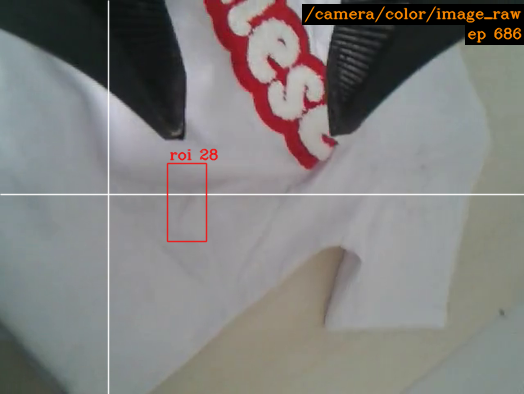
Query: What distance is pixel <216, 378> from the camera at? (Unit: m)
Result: 0.318 m
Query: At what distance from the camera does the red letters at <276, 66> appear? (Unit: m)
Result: 0.289 m
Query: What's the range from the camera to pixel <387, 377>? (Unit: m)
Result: 0.408 m
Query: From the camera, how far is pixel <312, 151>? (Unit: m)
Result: 0.316 m
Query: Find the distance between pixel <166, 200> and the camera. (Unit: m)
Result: 0.272 m
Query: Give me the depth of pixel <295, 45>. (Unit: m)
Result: 0.293 m
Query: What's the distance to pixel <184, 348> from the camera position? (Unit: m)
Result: 0.300 m
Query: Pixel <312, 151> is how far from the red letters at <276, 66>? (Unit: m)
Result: 0.069 m
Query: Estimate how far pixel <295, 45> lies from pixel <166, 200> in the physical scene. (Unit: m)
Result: 0.144 m
